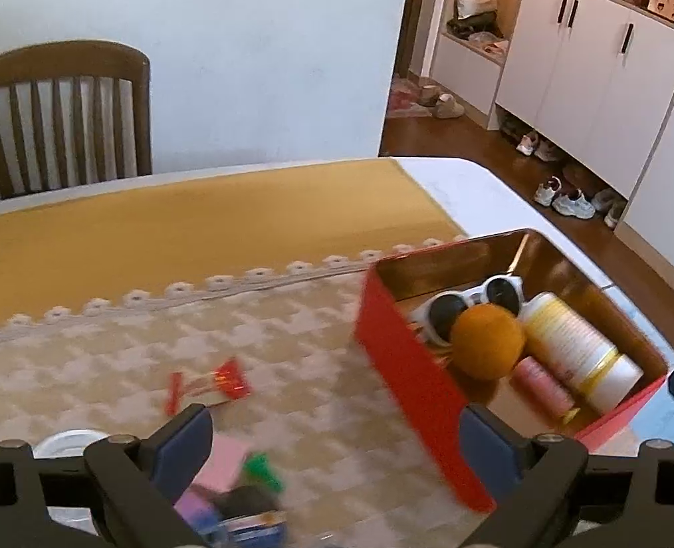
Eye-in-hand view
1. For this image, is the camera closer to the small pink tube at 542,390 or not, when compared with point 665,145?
yes
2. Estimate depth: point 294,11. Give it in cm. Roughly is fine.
Depth: 108 cm.
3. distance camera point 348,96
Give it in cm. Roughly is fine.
Approximately 131 cm.
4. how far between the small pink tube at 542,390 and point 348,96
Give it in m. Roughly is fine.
approx 1.13 m
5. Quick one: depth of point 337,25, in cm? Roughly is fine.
115 cm from the camera.
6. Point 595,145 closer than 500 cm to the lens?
yes
